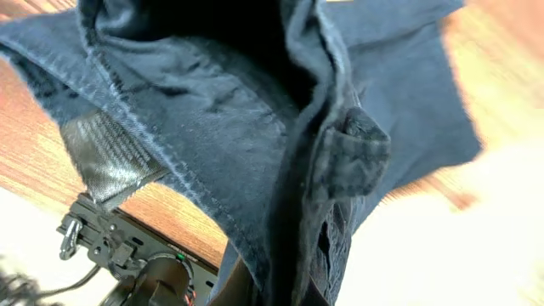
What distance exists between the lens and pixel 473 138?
15.76 inches

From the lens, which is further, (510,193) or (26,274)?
(510,193)

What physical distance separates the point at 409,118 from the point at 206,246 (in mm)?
329

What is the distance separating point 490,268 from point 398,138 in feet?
0.889

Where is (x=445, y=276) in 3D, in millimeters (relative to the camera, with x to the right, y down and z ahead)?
(271, 192, 427)

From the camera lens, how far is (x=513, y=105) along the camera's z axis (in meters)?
0.401

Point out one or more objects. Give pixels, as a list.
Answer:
- cloth (255, 110)
- grey label (105, 161)

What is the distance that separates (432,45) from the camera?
0.370m

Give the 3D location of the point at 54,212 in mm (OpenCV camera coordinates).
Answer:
(-288, 78, 361)

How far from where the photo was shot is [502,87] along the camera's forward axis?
396 mm

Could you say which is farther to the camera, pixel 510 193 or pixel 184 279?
pixel 510 193

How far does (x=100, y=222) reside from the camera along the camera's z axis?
348 millimetres

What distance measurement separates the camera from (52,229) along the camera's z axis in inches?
14.34

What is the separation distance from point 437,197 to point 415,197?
35mm

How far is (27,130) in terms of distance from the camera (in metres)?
0.346

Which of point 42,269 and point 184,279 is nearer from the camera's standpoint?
point 184,279

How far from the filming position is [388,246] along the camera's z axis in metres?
0.411

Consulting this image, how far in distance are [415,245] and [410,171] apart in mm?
117
